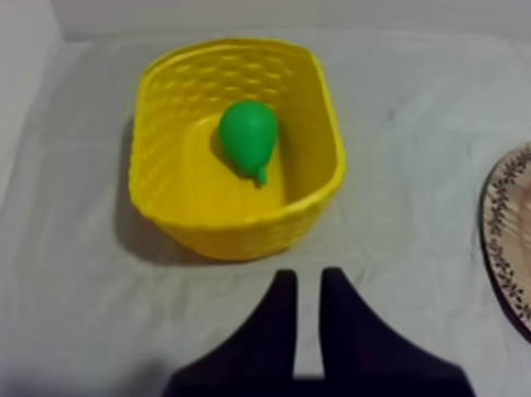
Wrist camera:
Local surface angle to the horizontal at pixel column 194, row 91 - 84 deg
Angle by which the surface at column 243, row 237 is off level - 83 deg
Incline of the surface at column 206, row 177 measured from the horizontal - 0 deg
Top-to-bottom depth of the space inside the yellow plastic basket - 0.113 meters
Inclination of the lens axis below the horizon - 59 deg
